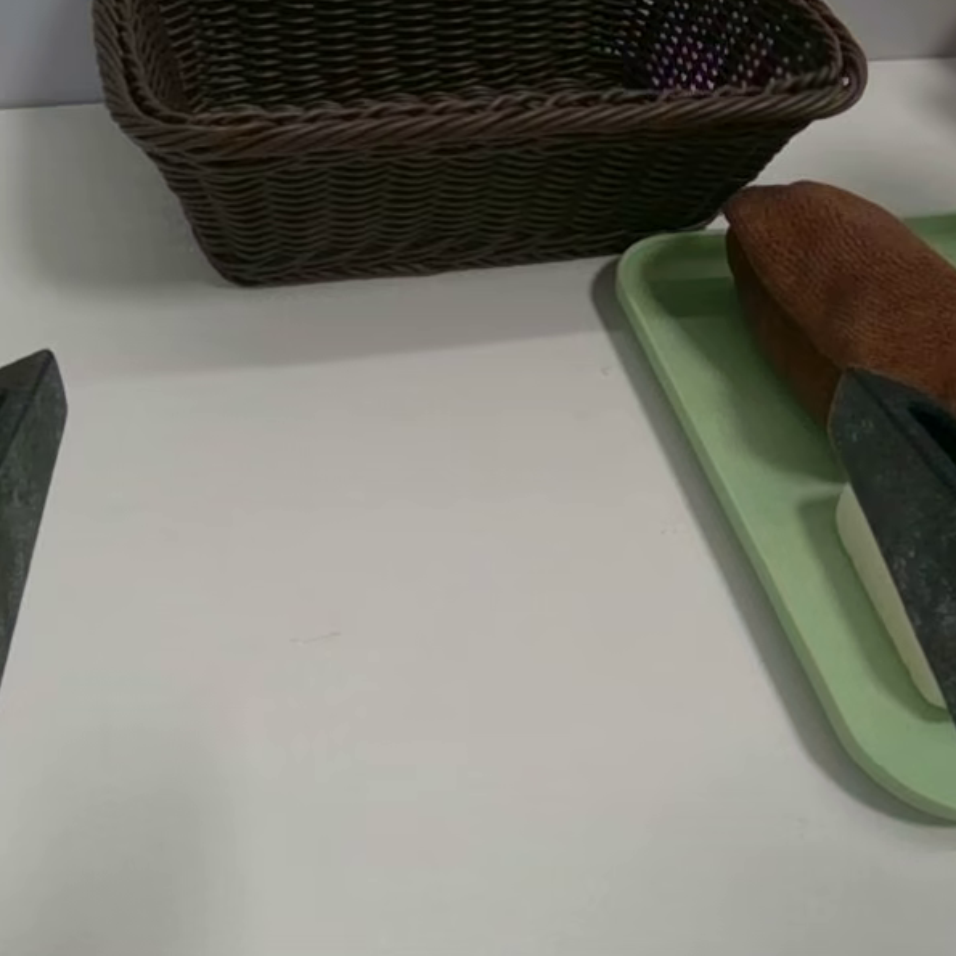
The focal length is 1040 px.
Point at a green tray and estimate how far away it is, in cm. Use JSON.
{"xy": [736, 466], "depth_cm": 38.6}
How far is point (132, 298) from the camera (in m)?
0.446
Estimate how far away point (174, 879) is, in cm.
28.3
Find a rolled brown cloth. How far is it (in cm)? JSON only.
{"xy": [866, 304], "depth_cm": 36.3}
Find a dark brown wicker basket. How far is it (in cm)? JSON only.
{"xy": [465, 63], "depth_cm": 54.7}
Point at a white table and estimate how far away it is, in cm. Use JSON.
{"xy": [302, 514], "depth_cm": 37.0}
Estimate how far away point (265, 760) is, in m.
0.307
